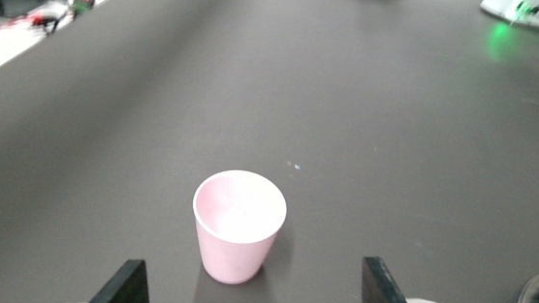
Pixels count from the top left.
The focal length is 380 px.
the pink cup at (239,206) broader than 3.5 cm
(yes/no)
yes
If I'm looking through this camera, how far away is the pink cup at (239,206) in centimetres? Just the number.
35.0
